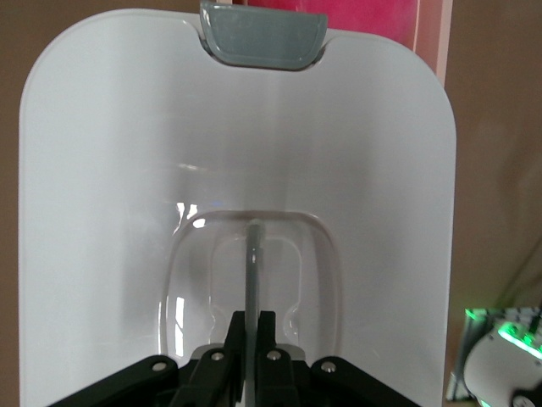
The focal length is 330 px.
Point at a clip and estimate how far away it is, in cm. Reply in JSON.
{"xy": [262, 38], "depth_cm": 16.6}
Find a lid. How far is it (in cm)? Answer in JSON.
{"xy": [102, 170], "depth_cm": 17.4}
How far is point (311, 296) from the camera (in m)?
0.199
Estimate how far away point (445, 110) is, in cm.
19.1
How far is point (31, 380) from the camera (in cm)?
16.2
